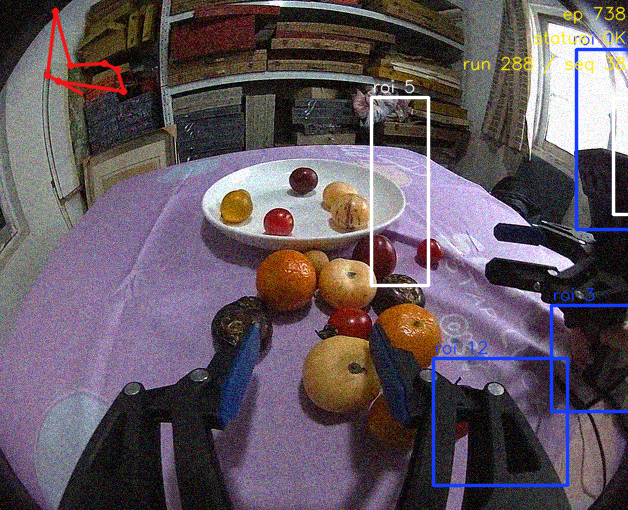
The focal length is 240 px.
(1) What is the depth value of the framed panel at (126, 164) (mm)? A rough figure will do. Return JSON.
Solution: {"result_mm": 921}
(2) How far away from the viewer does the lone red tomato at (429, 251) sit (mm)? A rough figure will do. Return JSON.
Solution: {"result_mm": 225}
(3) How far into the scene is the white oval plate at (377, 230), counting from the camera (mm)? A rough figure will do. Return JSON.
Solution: {"result_mm": 217}
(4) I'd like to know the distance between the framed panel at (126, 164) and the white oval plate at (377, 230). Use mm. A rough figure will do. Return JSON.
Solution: {"result_mm": 1388}
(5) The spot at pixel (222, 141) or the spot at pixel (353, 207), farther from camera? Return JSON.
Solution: {"result": "spot at pixel (222, 141)"}
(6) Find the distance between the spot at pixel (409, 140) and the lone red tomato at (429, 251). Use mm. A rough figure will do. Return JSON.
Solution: {"result_mm": 1381}
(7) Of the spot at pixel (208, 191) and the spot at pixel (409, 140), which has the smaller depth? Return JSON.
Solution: {"result": "spot at pixel (208, 191)"}
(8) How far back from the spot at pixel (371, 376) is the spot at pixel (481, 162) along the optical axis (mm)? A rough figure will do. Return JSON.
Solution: {"result_mm": 1180}
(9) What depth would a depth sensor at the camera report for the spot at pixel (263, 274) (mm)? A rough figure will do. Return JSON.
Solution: {"result_mm": 172}
